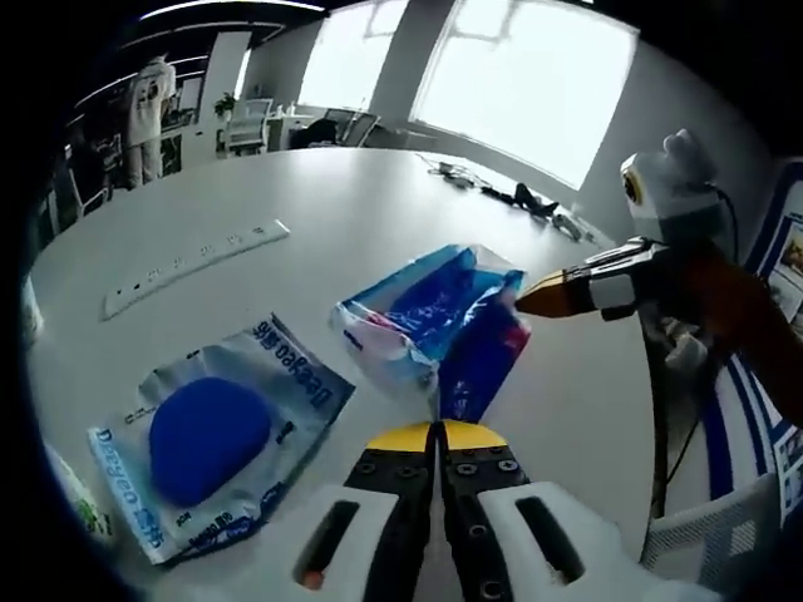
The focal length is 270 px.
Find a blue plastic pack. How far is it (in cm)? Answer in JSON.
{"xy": [433, 332], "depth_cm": 14.5}
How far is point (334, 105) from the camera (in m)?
2.532
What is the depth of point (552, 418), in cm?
22.5
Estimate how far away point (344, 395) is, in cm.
16.9
